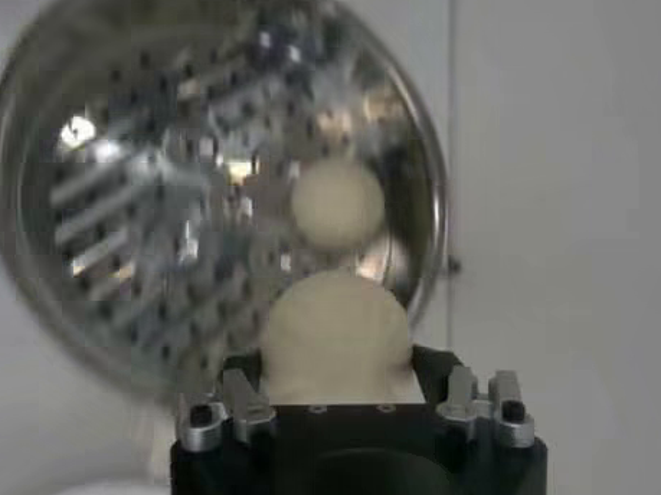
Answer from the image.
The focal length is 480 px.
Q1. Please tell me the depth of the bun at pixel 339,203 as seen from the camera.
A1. 36.0 cm

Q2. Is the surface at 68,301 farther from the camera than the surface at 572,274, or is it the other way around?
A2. the surface at 572,274

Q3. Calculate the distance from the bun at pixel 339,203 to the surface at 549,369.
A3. 28.9 cm

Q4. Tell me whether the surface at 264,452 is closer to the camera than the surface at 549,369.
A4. yes

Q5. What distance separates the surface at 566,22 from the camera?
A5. 52.4 cm

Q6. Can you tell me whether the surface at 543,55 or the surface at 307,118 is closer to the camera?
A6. the surface at 307,118

